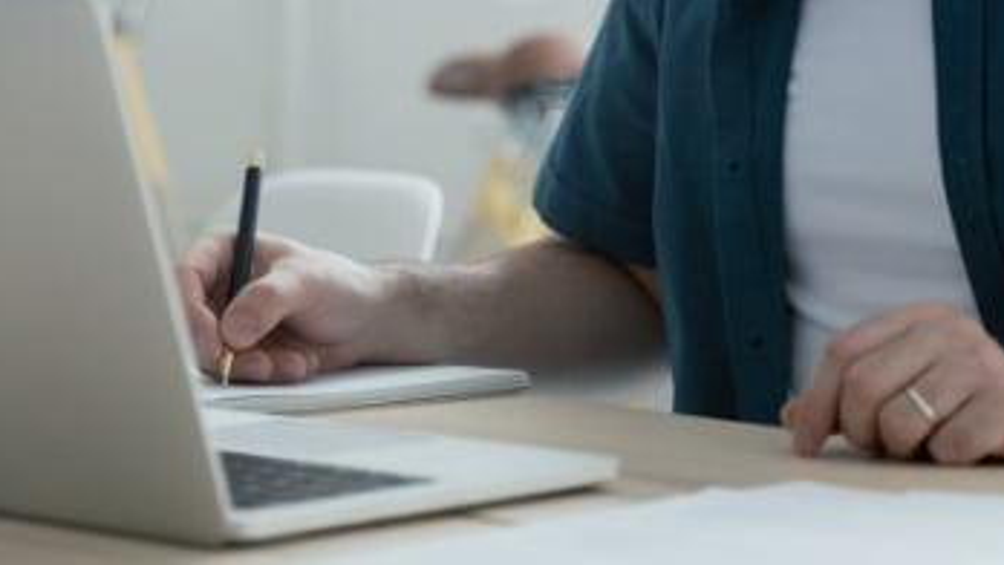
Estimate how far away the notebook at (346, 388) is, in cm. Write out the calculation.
Opposite edges: (203, 403), (527, 374)
Physical size ≈ 14.7 cm
Apparent size = √((527 − 203)² + (403 − 374)²) = 325 px
Focal length ≈ 3910 px
Depth = focal length × physical size ÷ apparent size = 3910 × 14.7 ÷ 325 = 176.9 cm
